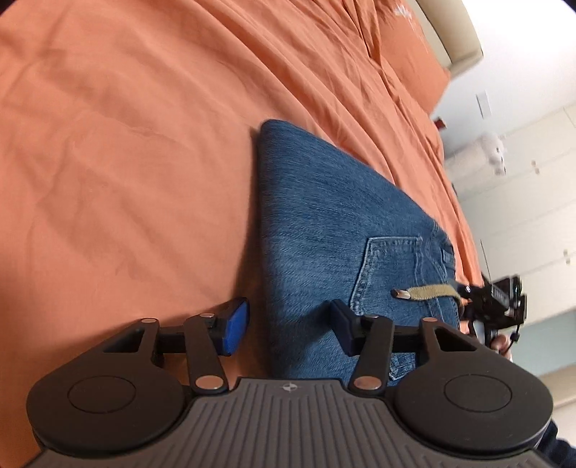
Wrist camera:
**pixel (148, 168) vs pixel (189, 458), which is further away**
Pixel (148, 168) sits farther back.

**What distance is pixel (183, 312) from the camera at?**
The camera is 10.5 cm from pixel (183, 312).

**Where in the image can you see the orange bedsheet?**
(125, 144)

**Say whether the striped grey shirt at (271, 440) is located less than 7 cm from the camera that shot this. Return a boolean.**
This image doesn't seem to have a striped grey shirt in it.

